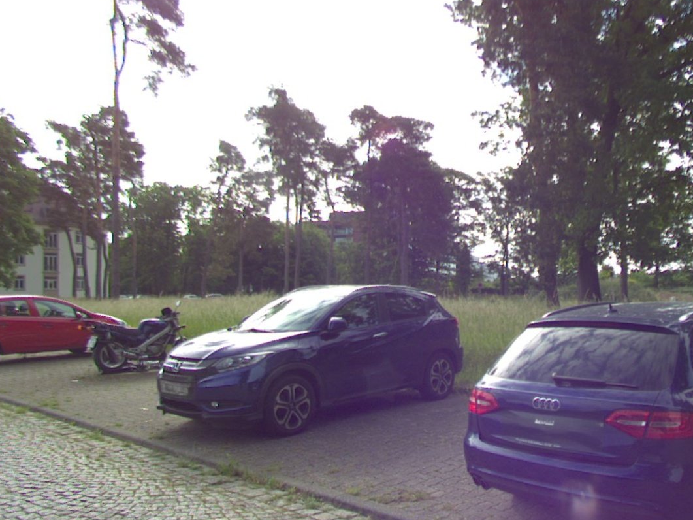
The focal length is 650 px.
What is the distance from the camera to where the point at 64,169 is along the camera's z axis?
8466cm

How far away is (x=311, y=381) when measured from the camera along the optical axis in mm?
7302

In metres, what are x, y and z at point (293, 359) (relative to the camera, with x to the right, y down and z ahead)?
(-0.54, 1.04, 7.07)

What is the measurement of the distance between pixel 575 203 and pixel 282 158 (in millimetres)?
39600

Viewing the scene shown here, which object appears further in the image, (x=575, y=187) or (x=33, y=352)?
(x=575, y=187)

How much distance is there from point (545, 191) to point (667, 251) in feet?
32.6

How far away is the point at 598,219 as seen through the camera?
2690cm

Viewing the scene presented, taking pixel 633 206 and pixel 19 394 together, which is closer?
pixel 19 394

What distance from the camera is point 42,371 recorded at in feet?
45.7

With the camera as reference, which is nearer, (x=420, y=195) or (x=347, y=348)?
(x=347, y=348)

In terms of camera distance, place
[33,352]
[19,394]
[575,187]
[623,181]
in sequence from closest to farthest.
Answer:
[19,394]
[33,352]
[575,187]
[623,181]

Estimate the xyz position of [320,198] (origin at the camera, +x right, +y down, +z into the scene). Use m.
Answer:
(-2.46, -6.12, 68.68)

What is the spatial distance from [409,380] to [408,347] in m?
0.42

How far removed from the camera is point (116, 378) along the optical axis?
12337 mm

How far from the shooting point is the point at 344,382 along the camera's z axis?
7.55m

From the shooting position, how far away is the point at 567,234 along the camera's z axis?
1009 inches

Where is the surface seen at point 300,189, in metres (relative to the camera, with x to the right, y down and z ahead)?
(-4.47, -6.82, 67.32)

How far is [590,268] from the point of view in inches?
1273

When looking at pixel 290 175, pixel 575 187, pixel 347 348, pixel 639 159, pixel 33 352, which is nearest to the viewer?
pixel 347 348

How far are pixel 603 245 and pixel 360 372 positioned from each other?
22345 mm

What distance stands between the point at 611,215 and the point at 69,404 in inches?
951

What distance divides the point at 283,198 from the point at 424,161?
1480 centimetres

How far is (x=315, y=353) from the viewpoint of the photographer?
729 centimetres
